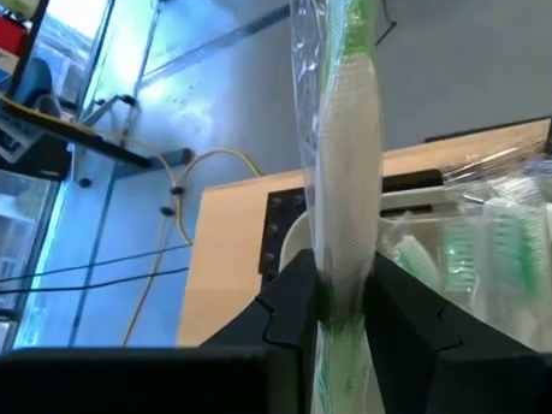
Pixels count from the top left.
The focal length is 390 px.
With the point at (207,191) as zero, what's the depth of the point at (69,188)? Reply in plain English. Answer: Compared with the point at (207,191), the point at (69,188) is farther from the lens by 2.63 m.
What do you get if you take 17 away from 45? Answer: 28
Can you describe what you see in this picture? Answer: My black gripper holds a long green and white item in clear plastic above a pale container of similar packaged items, with a light wooden surface, a grey-blue floor and some cables behind it.
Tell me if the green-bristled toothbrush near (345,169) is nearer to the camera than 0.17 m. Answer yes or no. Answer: yes
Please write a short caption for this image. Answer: A robot gripper lifts a plastic-wrapped green and white item near a container of similar ones.
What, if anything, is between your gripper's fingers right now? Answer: A green and white item in clear plastic
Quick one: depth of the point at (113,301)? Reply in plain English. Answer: The camera's distance to the point at (113,301) comes out to 2.13 m.
